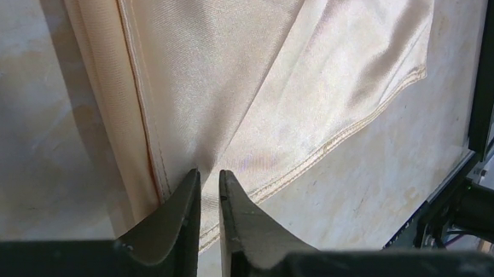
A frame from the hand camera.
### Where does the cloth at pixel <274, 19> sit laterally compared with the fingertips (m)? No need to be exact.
0.03 to the right

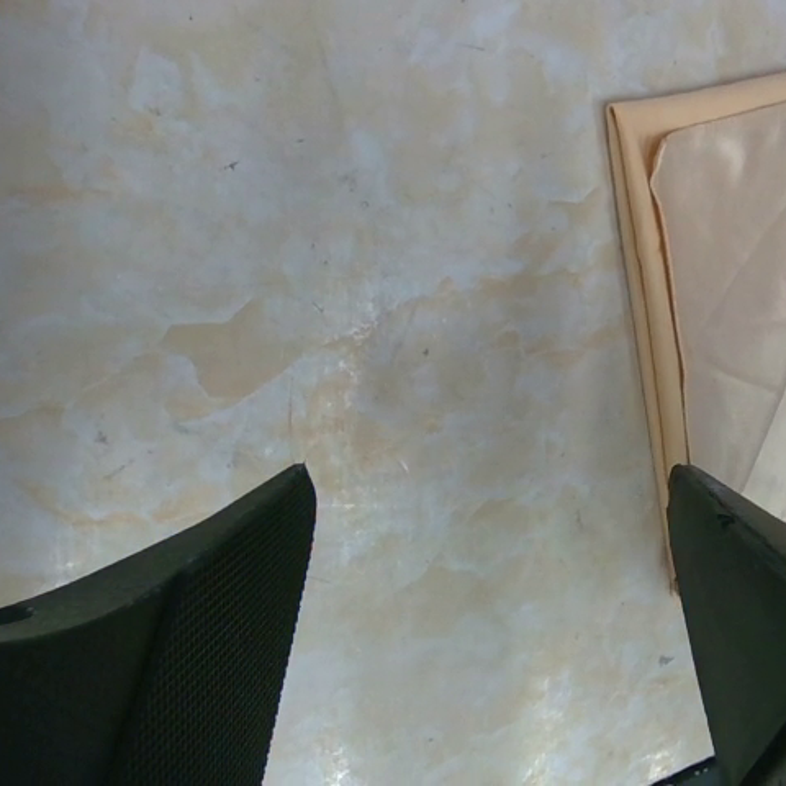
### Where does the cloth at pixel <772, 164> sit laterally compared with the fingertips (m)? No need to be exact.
0.14 to the right

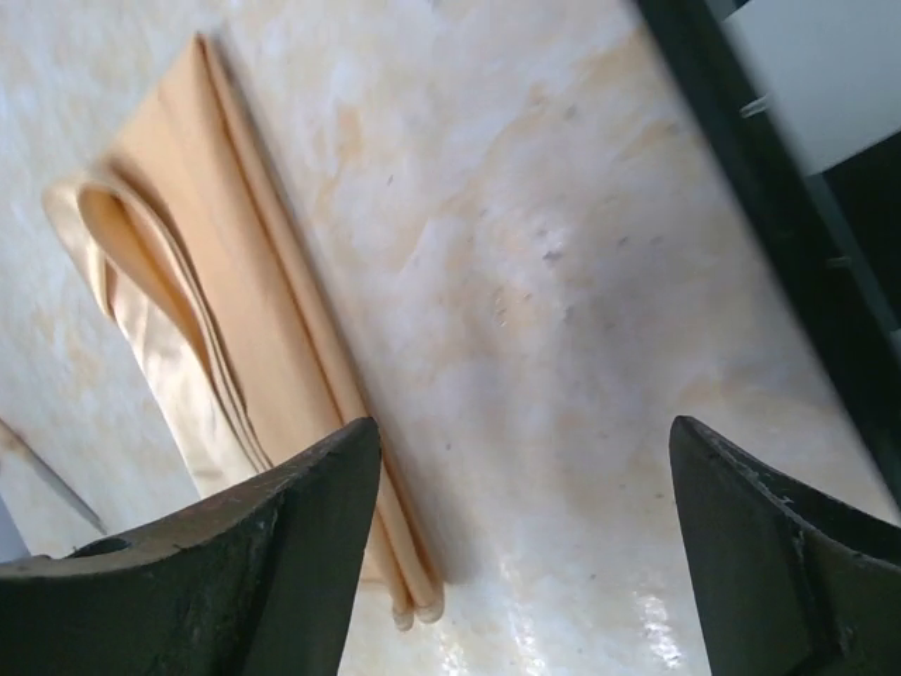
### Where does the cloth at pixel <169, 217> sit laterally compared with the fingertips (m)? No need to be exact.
0.17 to the left

